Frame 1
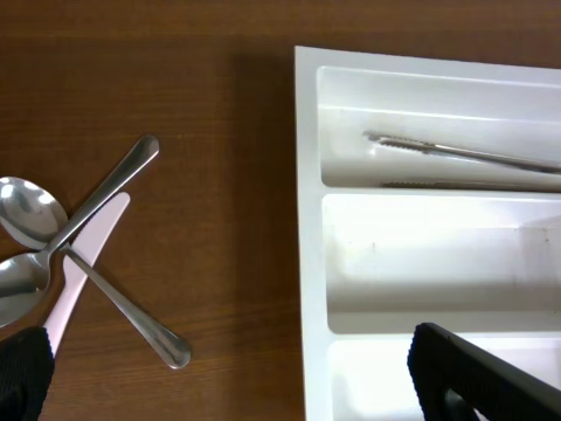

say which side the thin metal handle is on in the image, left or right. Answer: Left
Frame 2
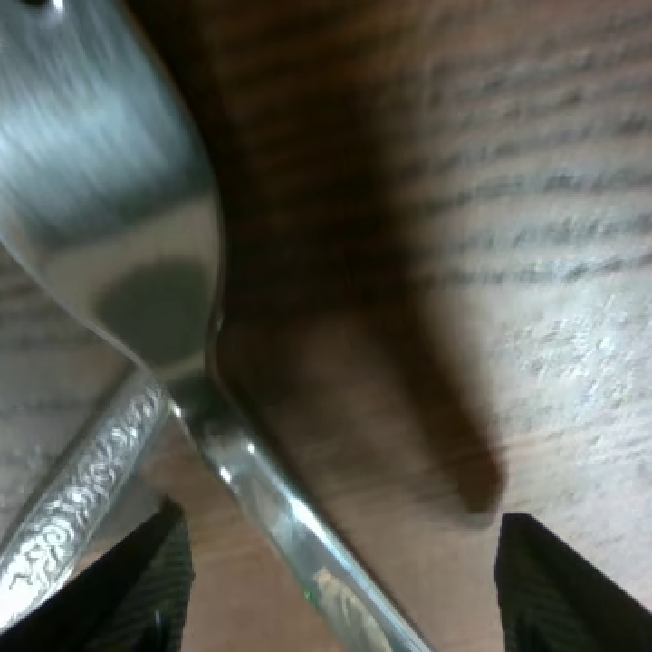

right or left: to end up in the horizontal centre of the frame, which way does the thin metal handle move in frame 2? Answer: Right
